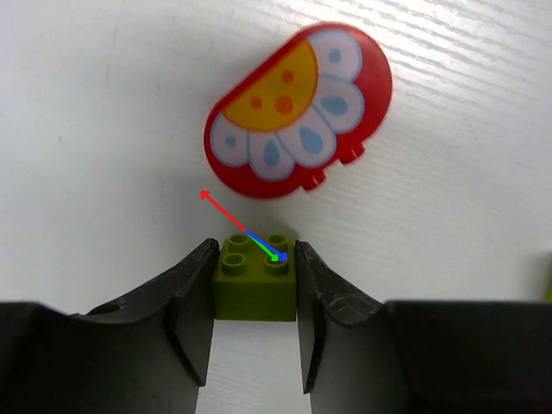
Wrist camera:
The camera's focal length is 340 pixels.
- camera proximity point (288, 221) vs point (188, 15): Point (188, 15).
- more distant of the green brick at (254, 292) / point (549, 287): Point (549, 287).
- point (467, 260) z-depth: 6.1 inches.
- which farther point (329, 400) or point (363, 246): Point (363, 246).
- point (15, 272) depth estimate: 6.9 inches.
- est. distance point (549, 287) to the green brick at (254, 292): 5.5 inches.
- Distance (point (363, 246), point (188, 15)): 4.6 inches.
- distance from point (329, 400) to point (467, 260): 4.4 inches.
